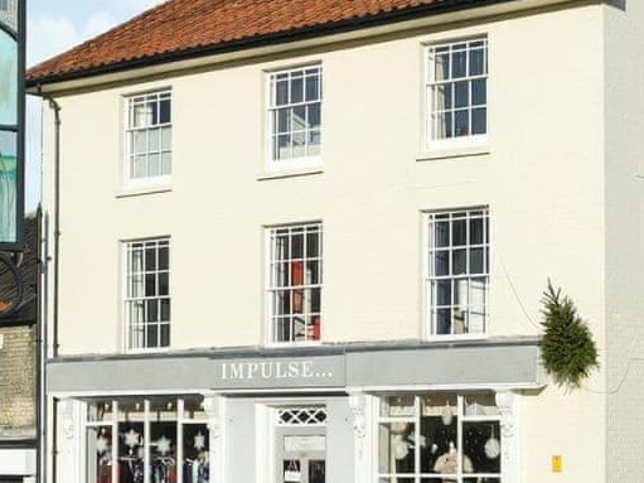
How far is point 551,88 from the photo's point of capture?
24.2 m

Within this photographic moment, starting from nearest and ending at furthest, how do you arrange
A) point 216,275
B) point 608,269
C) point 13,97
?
point 13,97, point 608,269, point 216,275

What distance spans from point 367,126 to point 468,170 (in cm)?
194

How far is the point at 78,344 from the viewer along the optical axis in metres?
29.9

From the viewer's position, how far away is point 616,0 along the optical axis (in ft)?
78.8

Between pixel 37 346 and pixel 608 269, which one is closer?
pixel 608 269

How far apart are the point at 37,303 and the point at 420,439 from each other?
8197 mm

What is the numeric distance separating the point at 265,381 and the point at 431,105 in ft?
16.1

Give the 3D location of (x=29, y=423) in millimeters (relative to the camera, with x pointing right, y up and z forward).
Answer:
(-5042, -3130, 30533)

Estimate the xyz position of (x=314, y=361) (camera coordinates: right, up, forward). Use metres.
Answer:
(-0.11, -1.78, 26.26)

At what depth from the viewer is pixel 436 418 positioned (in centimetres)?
2525

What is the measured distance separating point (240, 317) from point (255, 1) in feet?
18.8

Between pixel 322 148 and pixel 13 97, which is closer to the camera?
pixel 13 97

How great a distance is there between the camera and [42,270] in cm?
3041

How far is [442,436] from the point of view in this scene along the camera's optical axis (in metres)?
25.2

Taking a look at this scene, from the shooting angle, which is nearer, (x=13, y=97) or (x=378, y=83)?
(x=13, y=97)

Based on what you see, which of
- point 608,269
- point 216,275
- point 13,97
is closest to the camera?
point 13,97

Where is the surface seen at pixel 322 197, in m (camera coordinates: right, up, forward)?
(0.00, 0.67, 26.69)

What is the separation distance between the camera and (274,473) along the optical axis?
27.2m

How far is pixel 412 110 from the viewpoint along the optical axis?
84.5 feet

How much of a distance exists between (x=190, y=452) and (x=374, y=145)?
611 cm

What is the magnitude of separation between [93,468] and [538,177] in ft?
32.7

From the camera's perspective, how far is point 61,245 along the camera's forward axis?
99.7ft
